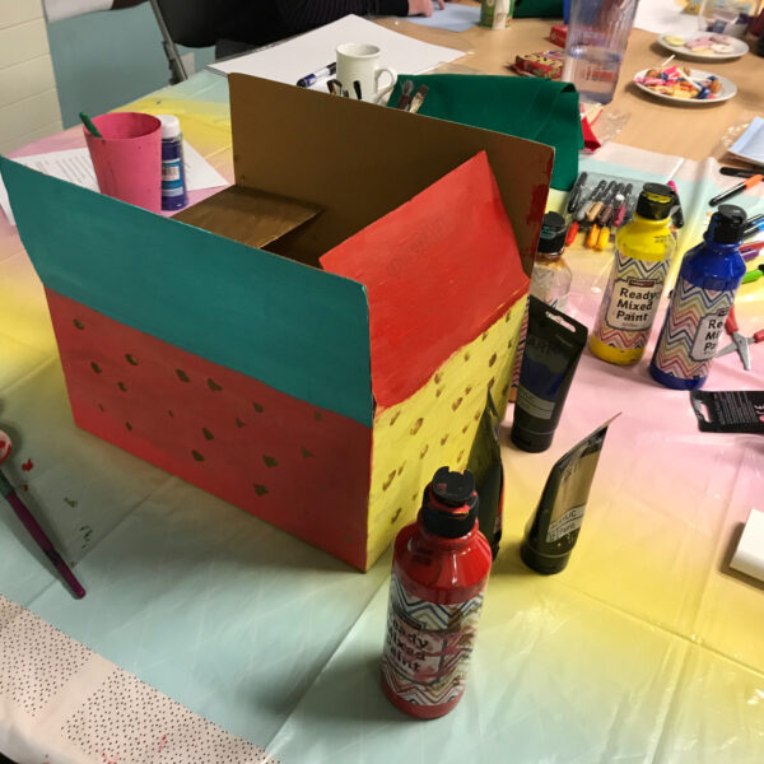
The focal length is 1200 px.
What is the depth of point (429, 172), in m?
1.102
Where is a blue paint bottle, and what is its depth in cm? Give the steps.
Pixel: (700, 303)
Edges: (672, 387), (734, 205)
Span in pixels = √((734 - 672)² + (387 - 205)²) = 192 px
Actual span ≈ 18.5 cm
Depth = focal length × actual span / span in pixels = 1200 × 18.5 / 192 = 115.6 cm
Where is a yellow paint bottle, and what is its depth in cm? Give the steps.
Pixel: (636, 279)
Edges: (613, 362), (661, 183)
Span in pixels = √((661 - 613)² + (362 - 183)²) = 185 px
Actual span ≈ 18.2 cm
Depth = focal length × actual span / span in pixels = 1200 × 18.2 / 185 = 118.1 cm
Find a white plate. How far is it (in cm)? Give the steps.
Pixel: (697, 75)
Edges: (634, 84), (736, 91)
Span in pixels = √((736 - 634)² + (91 - 84)²) = 102 px
Actual span ≈ 16.2 cm
Depth = focal length × actual span / span in pixels = 1200 × 16.2 / 102 = 190.6 cm
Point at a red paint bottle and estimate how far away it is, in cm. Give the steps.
Pixel: (436, 600)
Edges: (418, 717), (456, 473)
Span in pixels = √((456 - 418)² + (717 - 473)²) = 247 px
Actual span ≈ 18.0 cm
Depth = focal length × actual span / span in pixels = 1200 × 18.0 / 247 = 87.4 cm
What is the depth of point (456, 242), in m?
1.021
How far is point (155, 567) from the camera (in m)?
1.013
